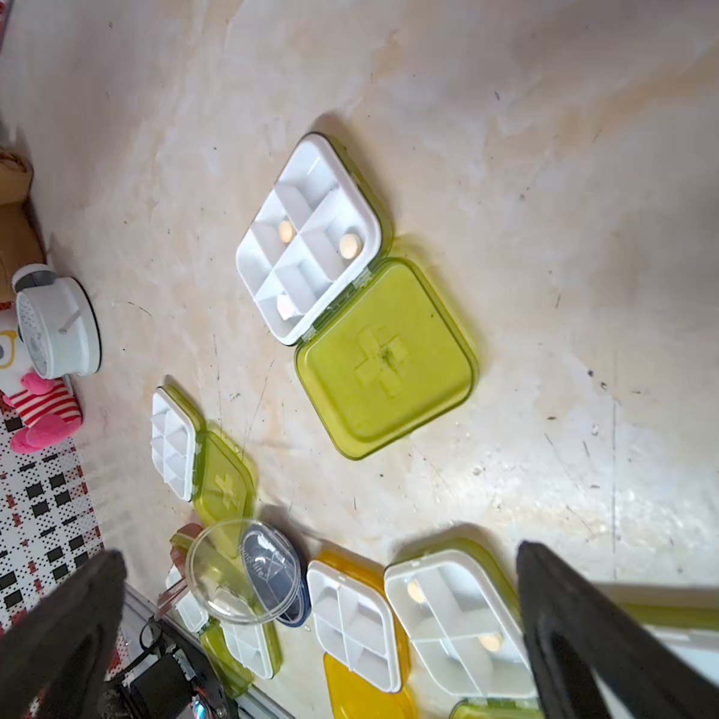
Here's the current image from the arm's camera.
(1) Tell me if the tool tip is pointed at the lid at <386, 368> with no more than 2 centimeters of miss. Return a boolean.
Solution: false
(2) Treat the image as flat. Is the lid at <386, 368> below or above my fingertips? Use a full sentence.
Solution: The lid at <386, 368> appears above the fingertips in the image.
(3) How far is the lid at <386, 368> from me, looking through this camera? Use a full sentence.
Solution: The lid at <386, 368> appears at a camera distance of 20.8 centimeters.
